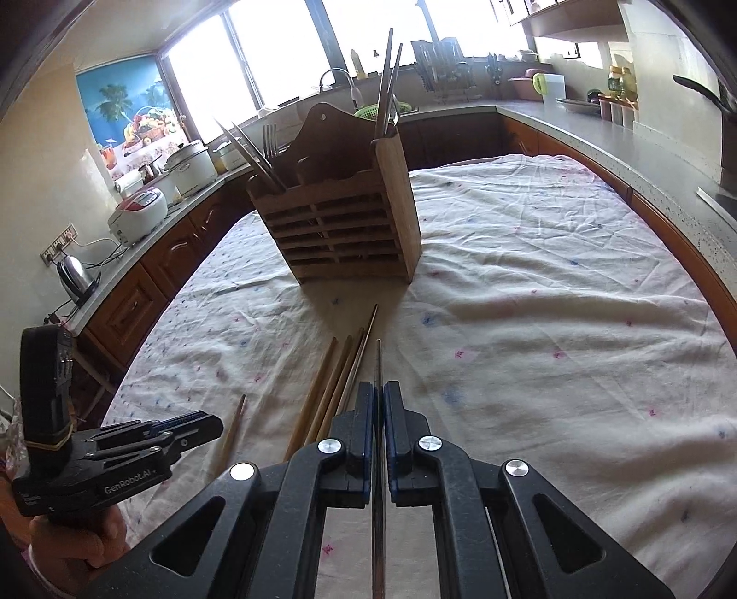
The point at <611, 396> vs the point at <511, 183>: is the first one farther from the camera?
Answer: No.
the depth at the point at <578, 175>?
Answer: 14.0 inches.
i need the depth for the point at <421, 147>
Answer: 42.7 inches.
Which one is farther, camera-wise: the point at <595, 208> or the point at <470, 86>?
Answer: The point at <470, 86>.
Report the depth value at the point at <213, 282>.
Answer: 16.5 inches.
